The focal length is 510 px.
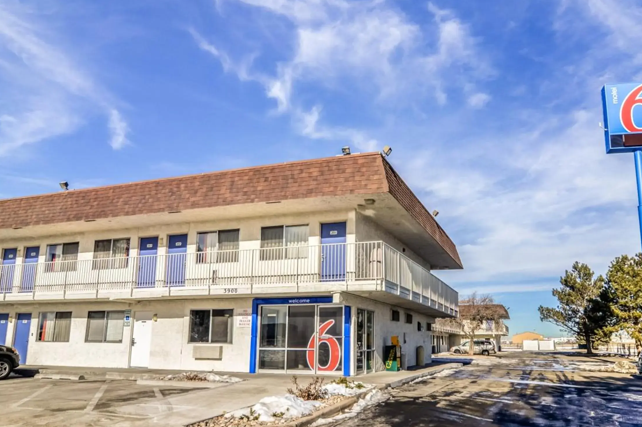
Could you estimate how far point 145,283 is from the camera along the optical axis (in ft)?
67.9

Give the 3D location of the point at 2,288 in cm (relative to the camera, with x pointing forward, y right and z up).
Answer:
(2392, -1422, -342)

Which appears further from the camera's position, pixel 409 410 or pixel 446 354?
pixel 446 354

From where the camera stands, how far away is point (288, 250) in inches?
722

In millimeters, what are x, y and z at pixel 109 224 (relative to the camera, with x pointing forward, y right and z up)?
(21364, -8556, -481)

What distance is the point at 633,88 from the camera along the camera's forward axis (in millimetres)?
28300

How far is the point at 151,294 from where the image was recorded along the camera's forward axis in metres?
19.7

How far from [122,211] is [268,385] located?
9.64m

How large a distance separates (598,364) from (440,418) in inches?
1011

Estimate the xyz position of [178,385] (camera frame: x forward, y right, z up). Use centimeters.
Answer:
(1432, -394, -480)

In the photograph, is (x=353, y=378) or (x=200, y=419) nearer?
(x=200, y=419)

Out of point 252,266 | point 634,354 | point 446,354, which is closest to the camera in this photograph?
point 252,266

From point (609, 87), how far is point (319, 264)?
2240 cm

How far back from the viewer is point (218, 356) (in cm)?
1891

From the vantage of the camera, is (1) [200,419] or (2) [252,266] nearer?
(1) [200,419]

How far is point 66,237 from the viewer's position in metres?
23.5

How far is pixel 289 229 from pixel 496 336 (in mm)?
51210

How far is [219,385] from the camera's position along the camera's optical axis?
14.2 metres

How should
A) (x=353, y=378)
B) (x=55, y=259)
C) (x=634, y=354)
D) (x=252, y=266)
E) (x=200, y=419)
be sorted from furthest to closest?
(x=634, y=354) → (x=55, y=259) → (x=252, y=266) → (x=353, y=378) → (x=200, y=419)

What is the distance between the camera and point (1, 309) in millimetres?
24472

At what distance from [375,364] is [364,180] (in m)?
7.57

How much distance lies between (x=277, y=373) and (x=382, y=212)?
680cm

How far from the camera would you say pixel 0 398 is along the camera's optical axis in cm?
1233
